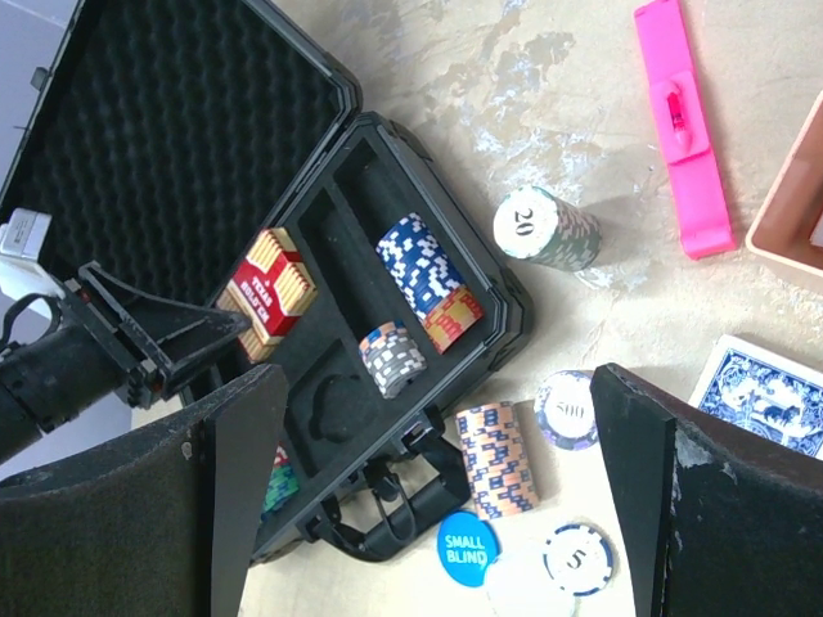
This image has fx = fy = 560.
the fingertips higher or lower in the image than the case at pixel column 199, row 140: lower
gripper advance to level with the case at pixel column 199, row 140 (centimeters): 33
